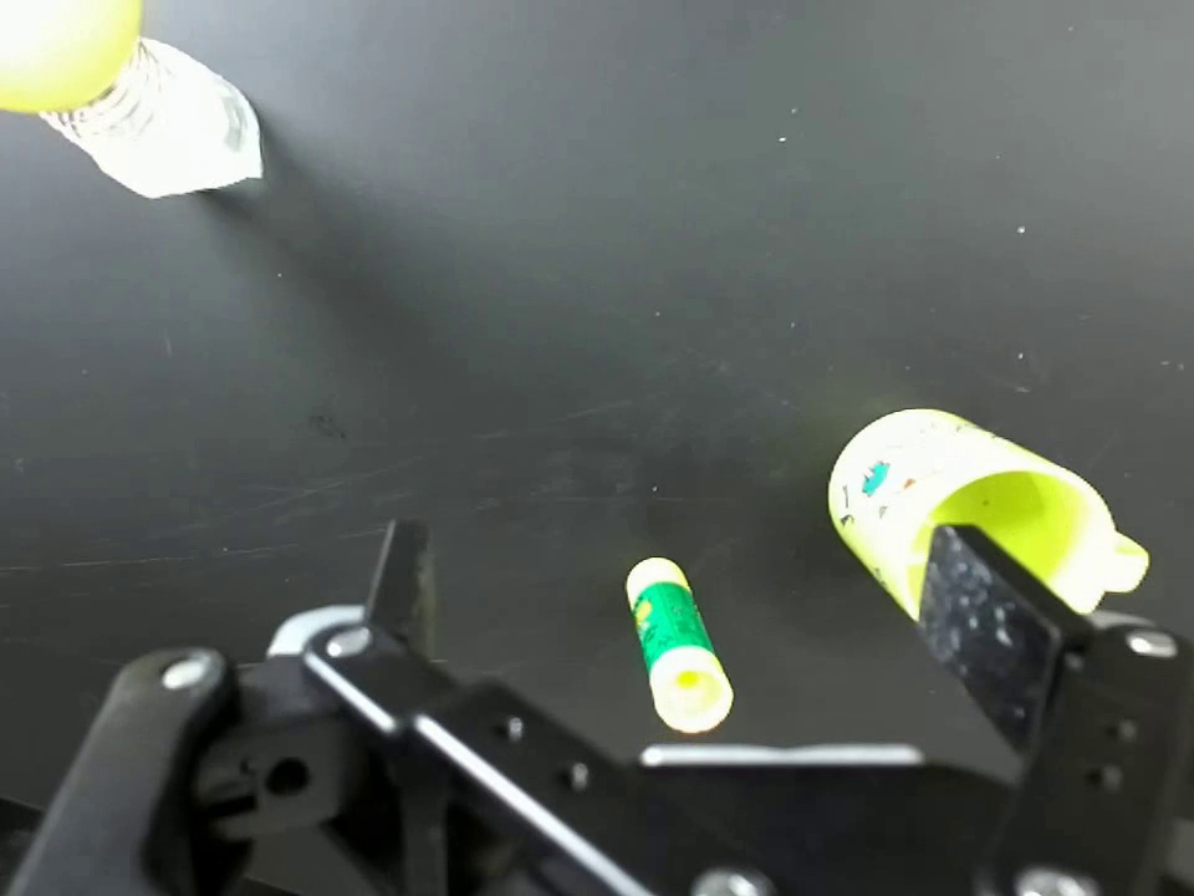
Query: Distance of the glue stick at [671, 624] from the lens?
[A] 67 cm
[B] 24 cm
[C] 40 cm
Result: [C]
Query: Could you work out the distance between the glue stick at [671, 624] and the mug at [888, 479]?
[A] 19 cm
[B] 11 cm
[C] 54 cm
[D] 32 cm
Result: [B]
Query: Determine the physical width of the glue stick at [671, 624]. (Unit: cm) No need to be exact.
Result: 3 cm
